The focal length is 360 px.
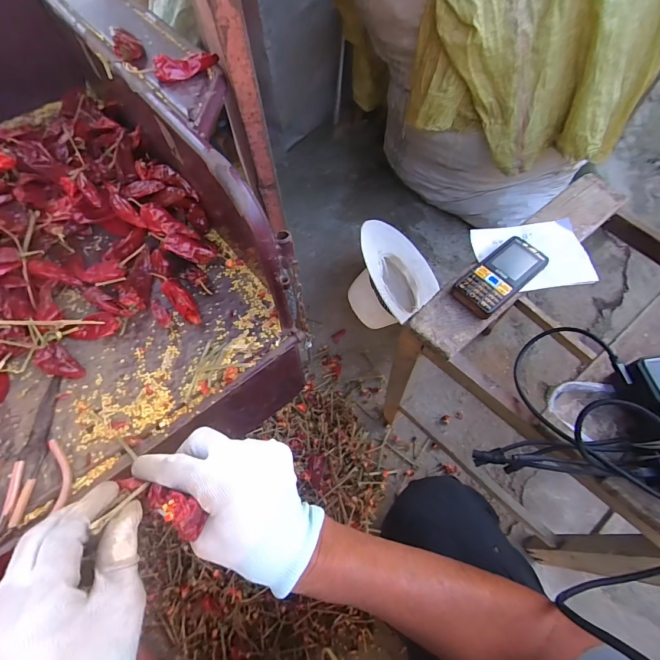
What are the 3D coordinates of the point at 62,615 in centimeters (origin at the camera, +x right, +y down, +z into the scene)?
(-14.7, 15.7, 19.8)

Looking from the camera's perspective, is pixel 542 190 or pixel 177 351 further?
pixel 542 190

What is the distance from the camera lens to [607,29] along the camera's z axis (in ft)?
2.036

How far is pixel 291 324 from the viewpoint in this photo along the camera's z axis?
0.493 meters

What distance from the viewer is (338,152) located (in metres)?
1.298

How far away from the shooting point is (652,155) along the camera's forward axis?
1100 millimetres

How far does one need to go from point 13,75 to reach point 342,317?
84.8 cm

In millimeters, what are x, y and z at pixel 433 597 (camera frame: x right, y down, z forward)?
(77, 199, 268)

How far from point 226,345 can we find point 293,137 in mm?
1030

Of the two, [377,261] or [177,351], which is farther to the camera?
[377,261]

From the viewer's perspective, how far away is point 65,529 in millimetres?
222

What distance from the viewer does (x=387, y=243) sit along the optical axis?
881mm

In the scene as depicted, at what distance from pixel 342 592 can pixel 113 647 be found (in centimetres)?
14.5

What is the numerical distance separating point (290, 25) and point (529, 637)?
131.7 cm

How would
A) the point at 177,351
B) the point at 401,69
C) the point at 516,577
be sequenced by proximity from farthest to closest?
the point at 401,69 > the point at 177,351 > the point at 516,577

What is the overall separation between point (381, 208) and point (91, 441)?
0.964m

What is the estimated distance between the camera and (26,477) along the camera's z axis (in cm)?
41.4

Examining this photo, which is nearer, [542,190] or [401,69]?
[401,69]

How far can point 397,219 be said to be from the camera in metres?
1.091

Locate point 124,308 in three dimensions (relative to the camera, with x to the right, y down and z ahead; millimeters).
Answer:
(-288, -30, 504)

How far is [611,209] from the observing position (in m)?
0.505

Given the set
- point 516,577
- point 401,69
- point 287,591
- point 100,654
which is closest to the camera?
point 100,654

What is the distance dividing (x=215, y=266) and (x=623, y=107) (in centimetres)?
89.6
